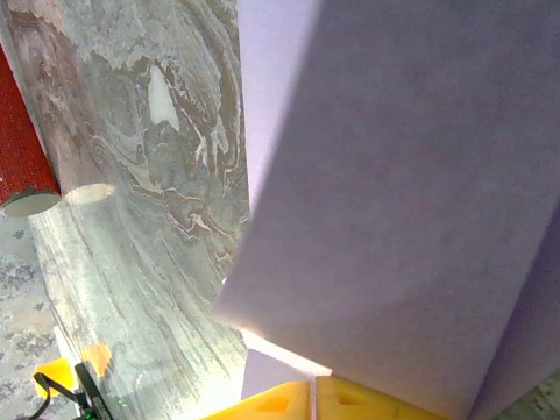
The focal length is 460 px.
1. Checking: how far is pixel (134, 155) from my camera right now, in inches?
6.7 inches
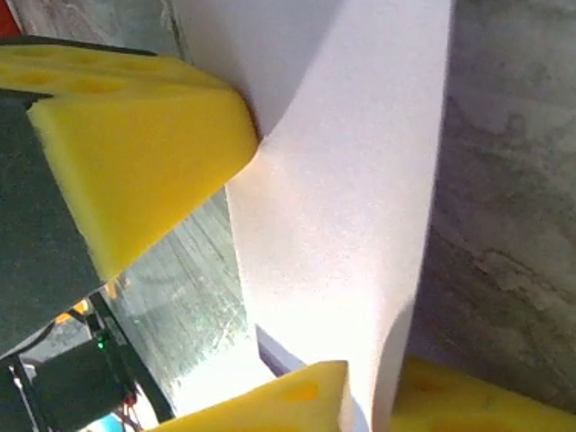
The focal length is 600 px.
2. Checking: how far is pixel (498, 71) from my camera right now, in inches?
2.5 inches
